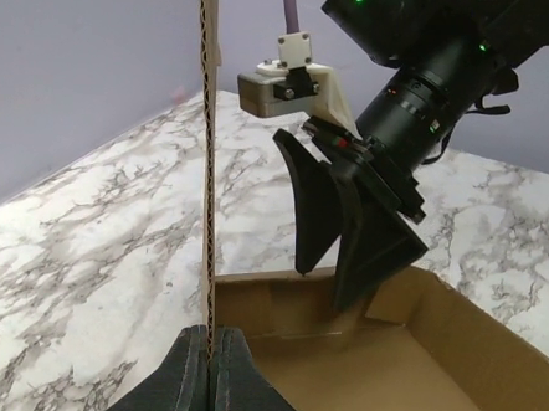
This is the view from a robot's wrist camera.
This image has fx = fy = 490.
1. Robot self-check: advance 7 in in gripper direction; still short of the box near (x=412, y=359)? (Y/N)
N.
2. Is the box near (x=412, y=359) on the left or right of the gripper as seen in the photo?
right
